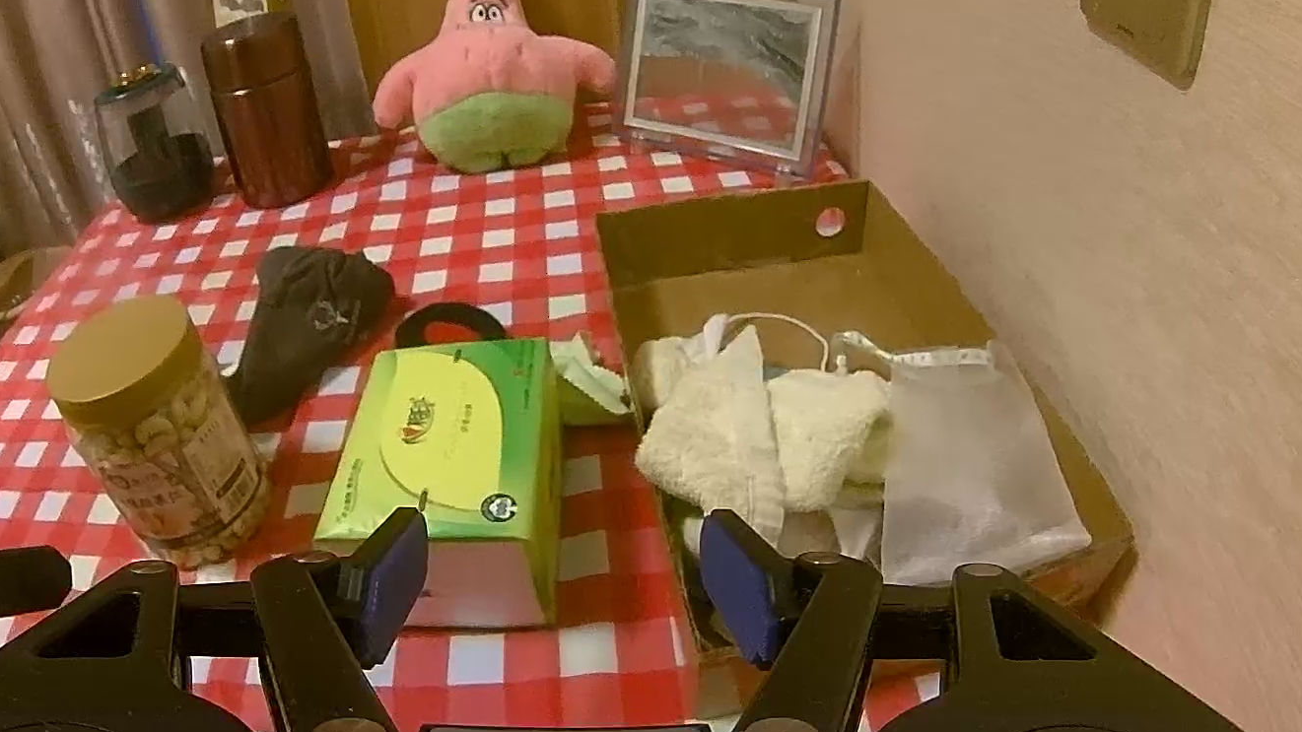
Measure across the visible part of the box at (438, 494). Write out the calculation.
Real size: about 14.6 cm
Endpoints: (434, 625), (443, 343)
Size in pixels = sqrt((443 - 434)^2 + (625 - 343)^2) = 282 px
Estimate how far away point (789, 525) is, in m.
0.332
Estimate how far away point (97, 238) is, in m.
0.737
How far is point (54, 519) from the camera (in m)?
0.422
